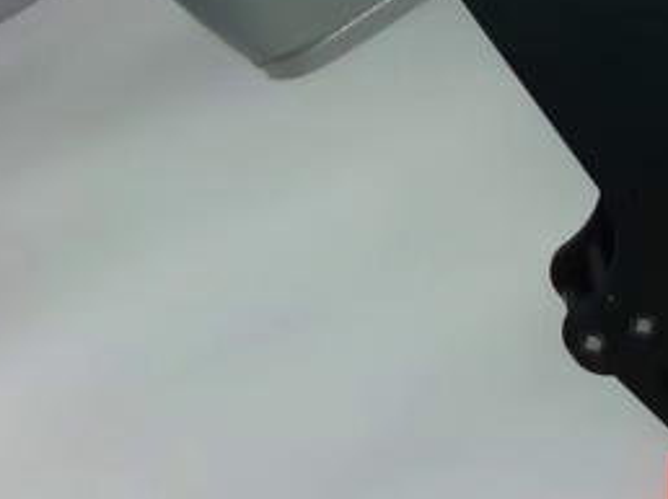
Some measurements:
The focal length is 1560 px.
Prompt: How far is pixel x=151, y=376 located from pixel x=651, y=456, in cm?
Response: Around 17.4 cm.

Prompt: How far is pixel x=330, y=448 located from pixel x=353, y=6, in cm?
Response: Around 21.4 cm.

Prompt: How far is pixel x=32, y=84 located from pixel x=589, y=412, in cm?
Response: Around 37.0 cm.

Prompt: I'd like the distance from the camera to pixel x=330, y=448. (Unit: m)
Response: Around 0.417 m.

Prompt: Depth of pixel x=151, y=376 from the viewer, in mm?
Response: Around 480 mm.

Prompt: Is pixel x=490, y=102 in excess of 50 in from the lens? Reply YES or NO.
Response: NO.

